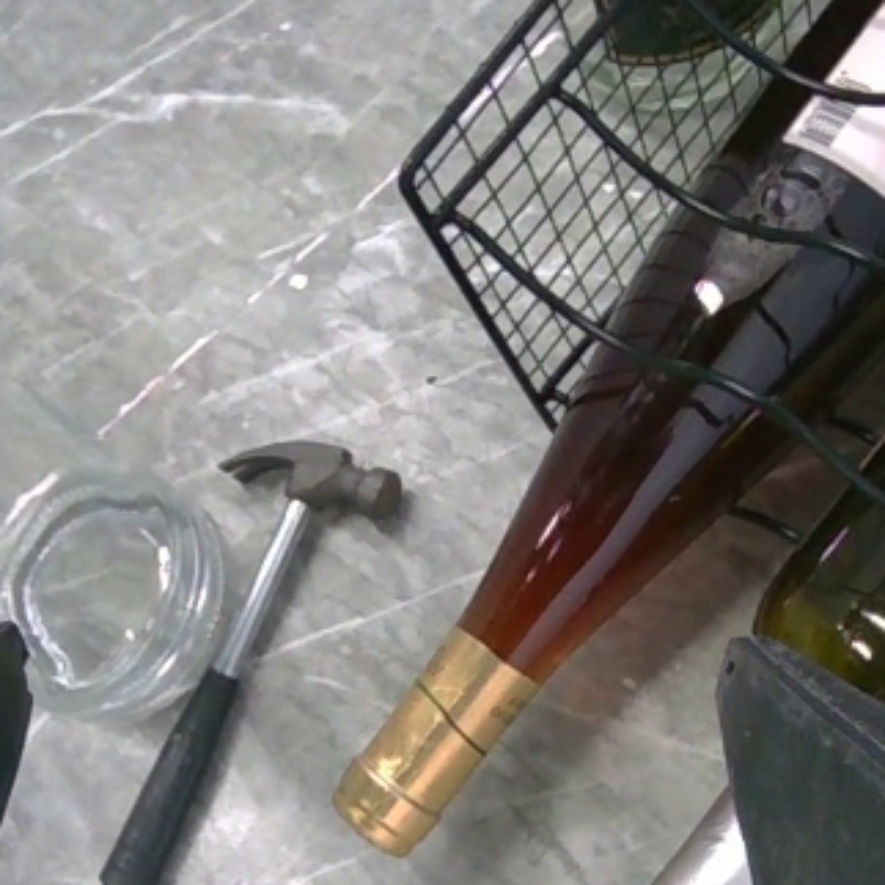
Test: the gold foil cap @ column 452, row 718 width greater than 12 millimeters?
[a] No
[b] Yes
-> b
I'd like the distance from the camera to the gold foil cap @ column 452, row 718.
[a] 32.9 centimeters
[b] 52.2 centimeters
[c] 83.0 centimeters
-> a
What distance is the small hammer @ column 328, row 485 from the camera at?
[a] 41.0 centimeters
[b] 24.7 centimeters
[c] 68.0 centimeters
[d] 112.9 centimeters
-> a
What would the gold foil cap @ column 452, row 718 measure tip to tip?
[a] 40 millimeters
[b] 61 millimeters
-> b
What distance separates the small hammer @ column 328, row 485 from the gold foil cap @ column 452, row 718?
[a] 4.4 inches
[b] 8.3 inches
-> a
